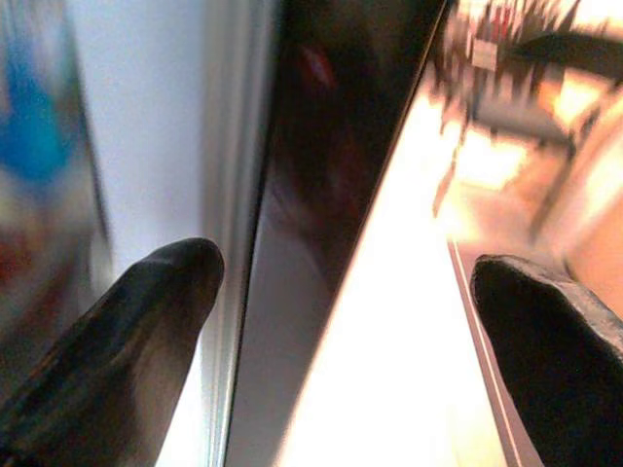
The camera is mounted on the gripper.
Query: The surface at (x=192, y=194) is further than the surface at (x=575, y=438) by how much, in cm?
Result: 3.5 centimetres
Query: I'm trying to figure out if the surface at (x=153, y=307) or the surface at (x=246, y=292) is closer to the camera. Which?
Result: the surface at (x=153, y=307)
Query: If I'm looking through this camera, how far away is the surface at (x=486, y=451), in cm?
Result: 85.1 centimetres
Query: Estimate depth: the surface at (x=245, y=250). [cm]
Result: 11.2 centimetres
